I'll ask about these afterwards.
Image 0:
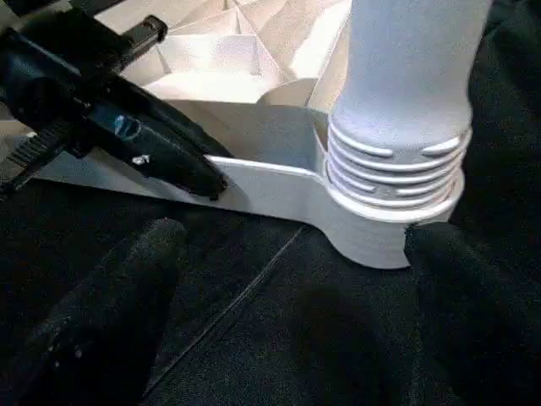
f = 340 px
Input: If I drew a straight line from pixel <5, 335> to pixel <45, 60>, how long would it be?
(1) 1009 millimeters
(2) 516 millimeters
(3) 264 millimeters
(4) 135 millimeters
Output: (4) 135 millimeters
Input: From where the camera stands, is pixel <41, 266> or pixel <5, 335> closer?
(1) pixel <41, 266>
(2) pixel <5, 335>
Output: (2) pixel <5, 335>
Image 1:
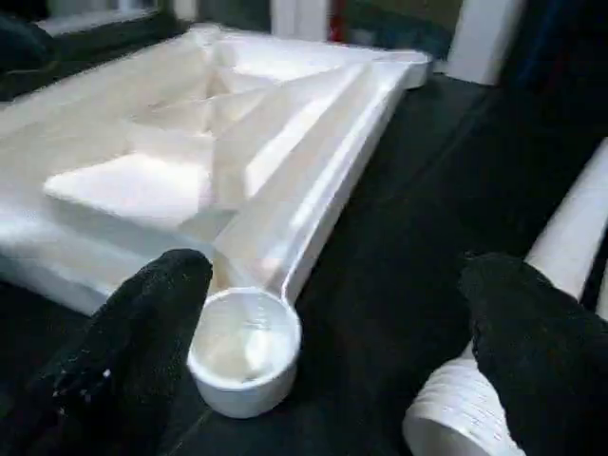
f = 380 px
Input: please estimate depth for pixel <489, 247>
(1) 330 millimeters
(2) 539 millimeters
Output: (1) 330 millimeters
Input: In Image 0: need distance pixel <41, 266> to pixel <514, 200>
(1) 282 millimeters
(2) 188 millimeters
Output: (1) 282 millimeters
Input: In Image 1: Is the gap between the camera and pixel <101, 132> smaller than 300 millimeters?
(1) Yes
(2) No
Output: (2) No
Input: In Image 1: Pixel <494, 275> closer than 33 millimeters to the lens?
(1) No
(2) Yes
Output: (1) No
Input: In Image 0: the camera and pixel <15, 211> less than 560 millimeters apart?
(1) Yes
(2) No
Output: (1) Yes
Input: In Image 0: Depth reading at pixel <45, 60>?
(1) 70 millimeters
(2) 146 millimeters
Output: (2) 146 millimeters
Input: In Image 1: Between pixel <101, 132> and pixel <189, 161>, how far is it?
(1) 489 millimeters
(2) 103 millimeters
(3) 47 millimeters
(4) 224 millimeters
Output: (2) 103 millimeters
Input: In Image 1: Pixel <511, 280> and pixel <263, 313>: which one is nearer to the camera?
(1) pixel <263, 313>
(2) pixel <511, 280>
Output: (2) pixel <511, 280>
